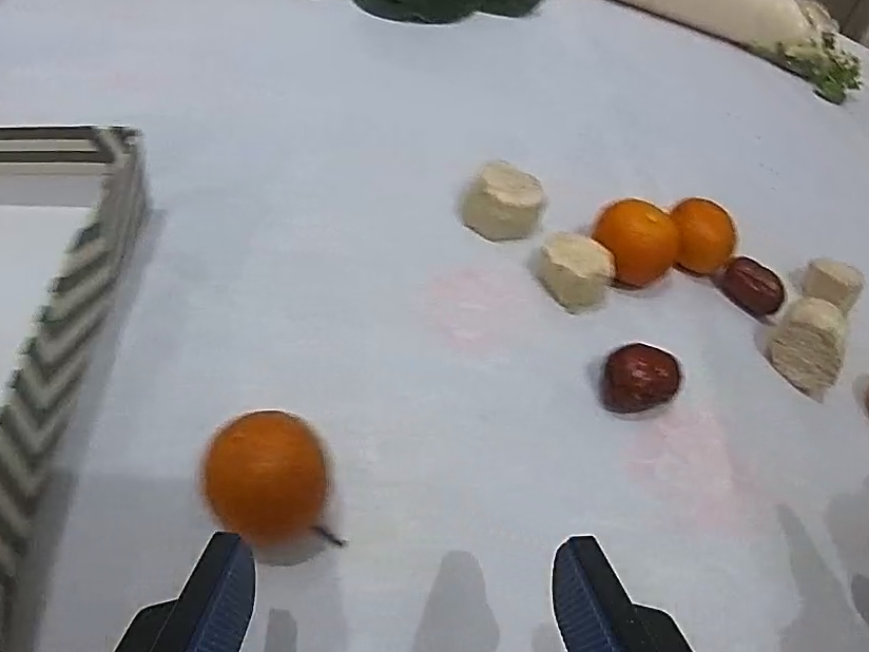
<question>Looking at this image, is the orange at <265, 475> placed to the right or the left of the striped tray at <62, 340>?</question>
<answer>right</answer>
<question>As seen in the frame, should the striped tray at <62, 340> be carried up or down to reach the orange at <265, 475>?</question>
<answer>down</answer>
<question>Is the orange at <265, 475> skinnier than 3 inches? Reply YES or NO.</question>
<answer>YES</answer>
